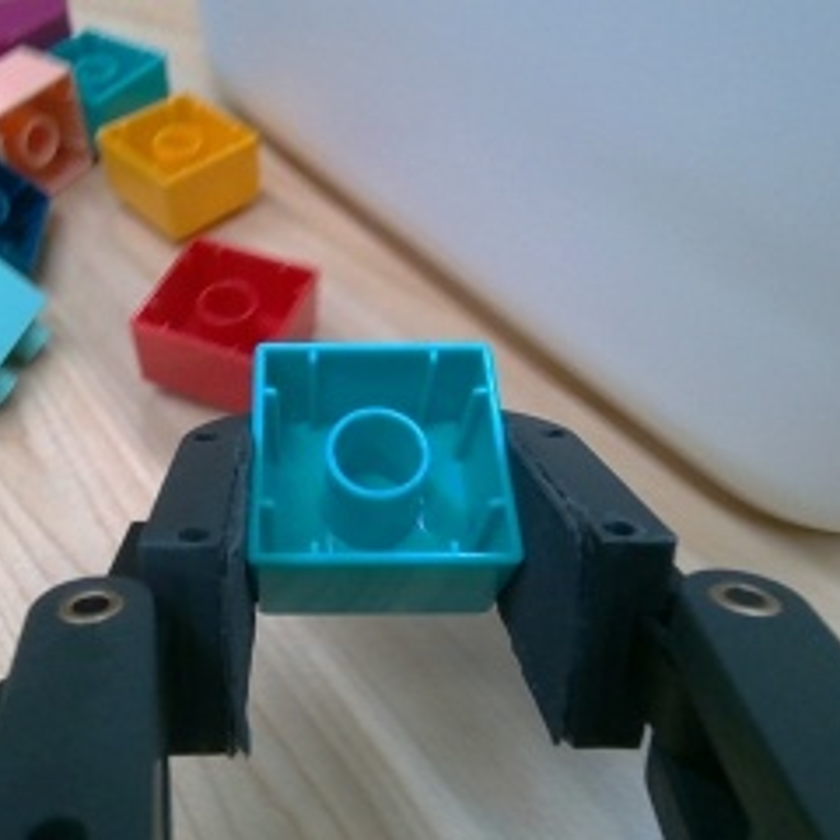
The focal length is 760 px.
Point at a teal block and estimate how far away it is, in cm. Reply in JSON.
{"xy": [341, 516], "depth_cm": 9.6}
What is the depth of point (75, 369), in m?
0.183
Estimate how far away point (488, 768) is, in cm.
13.0
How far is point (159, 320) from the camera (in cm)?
16.8
